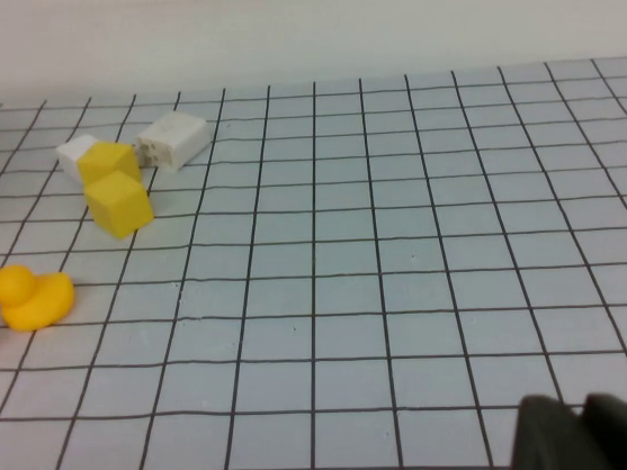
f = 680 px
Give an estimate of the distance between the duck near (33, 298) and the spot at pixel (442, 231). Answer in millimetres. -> ~314 mm
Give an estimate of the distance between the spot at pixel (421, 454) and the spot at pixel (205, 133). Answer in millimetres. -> ~387 mm
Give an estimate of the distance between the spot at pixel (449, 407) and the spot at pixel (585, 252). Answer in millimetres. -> ~189 mm
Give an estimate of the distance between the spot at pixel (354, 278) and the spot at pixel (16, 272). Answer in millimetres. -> ~239 mm
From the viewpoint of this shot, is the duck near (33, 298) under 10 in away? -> No.
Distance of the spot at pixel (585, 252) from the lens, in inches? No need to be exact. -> The camera is 21 in from the spot at pixel (585, 252).
